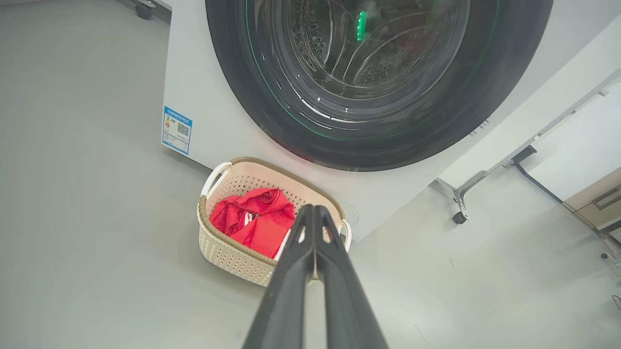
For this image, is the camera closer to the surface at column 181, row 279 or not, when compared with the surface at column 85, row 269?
No
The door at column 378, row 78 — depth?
~441 millimetres
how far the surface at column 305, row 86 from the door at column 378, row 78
~137 millimetres
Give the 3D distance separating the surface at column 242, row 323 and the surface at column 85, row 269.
~266 millimetres
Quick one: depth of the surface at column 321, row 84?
~456 millimetres
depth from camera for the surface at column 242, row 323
~435 millimetres
